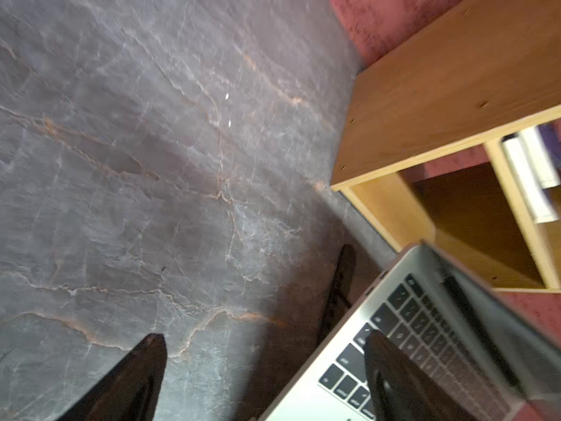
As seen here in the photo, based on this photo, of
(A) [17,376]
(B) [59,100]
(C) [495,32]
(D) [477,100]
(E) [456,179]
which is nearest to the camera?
(A) [17,376]

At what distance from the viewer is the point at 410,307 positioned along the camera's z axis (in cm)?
19.1

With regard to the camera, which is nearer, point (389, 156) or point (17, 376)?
point (17, 376)

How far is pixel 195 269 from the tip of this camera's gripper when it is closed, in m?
0.112

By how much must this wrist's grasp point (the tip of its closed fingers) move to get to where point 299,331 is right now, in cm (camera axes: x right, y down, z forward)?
(2.5, 6.8, 15.4)

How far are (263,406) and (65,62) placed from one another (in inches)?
11.57

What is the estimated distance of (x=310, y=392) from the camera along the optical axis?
0.569 feet

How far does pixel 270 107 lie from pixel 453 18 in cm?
28.5

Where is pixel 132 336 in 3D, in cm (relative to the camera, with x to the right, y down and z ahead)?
(-9.9, 7.9, 15.1)

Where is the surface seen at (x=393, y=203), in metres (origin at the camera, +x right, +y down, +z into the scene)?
(0.192, -0.012, 0.421)

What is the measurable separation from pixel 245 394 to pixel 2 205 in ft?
0.682

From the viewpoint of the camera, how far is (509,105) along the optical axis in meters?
0.216

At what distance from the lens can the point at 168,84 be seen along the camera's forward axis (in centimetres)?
20.1

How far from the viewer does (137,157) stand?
17.3 cm

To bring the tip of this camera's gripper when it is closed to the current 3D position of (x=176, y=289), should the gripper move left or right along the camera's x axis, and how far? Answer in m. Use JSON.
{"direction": "left", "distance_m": 0.073}

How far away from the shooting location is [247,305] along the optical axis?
0.214 meters

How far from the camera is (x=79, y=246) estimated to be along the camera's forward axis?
0.461ft

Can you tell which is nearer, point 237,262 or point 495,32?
point 237,262

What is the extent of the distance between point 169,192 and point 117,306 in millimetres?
84

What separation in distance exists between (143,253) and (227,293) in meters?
0.076

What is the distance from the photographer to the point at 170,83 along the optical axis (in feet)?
0.665

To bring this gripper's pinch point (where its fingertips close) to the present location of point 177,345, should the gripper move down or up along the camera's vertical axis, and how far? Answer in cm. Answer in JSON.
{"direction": "down", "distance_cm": 4.3}

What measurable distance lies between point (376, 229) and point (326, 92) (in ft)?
0.722

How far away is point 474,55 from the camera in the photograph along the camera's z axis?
0.904 ft

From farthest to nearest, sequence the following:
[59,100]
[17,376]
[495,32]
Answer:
[495,32], [59,100], [17,376]

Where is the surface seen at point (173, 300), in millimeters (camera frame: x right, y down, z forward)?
(-81, 63, 172)
